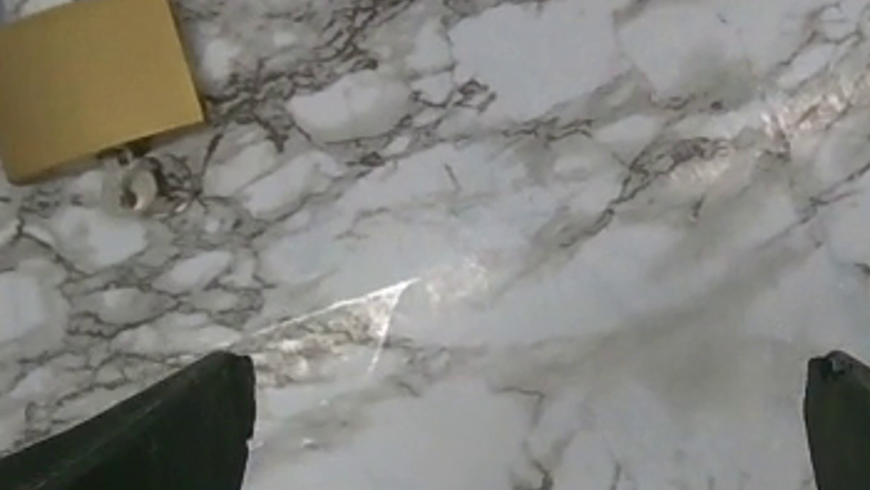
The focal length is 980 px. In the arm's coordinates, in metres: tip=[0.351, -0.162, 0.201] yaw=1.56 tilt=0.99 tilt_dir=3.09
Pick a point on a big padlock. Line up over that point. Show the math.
Big padlock: at (83, 78)
Where the gripper would land: (520, 371)
Offset right in the picture ≈ -0.142 m
Offset up in the picture ≈ 0.094 m
Picture right, in the arm's axes = (cos(yaw), sin(yaw)) = (cos(1.56), sin(1.56)) = (0.011, 1.000)
Picture up, in the arm's axes = (-sin(yaw), cos(yaw)) = (-1.000, 0.011)
Move = offset right · picture right + offset up · picture up = -0.142 · (0.011, 1.000) + 0.094 · (-1.000, 0.011) = (-0.096, -0.141) m
New position = tip + move = (0.351, -0.162) + (-0.096, -0.141) = (0.255, -0.303) m
Length of the move = √((-0.096)² + (-0.141)²) = 0.171 m
Lined up already (within 0.02 m)? 0.171 ≥ 0.02, so no
